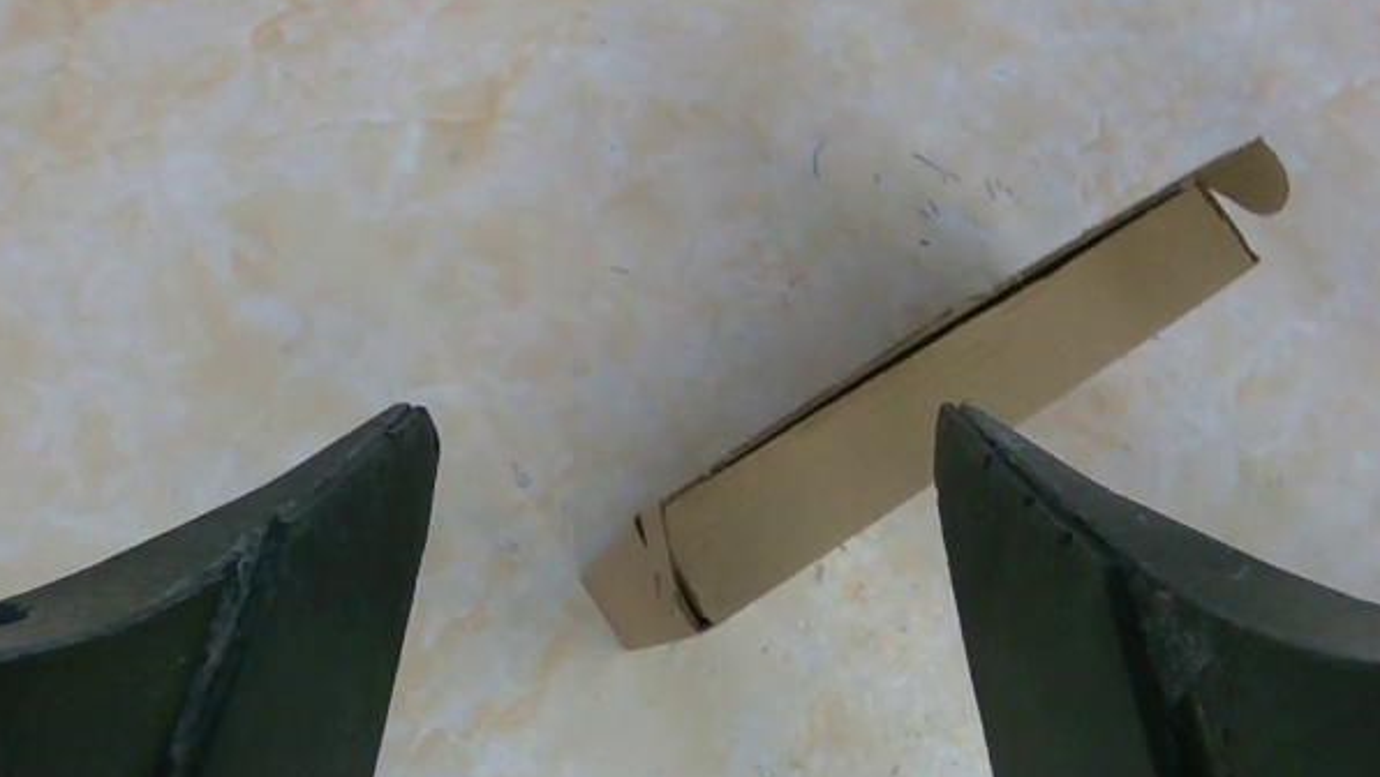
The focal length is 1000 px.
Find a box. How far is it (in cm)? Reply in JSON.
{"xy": [833, 465], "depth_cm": 24.5}
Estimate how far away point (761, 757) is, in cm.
34.3
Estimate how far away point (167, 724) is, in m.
0.07
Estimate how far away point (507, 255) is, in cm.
39.7
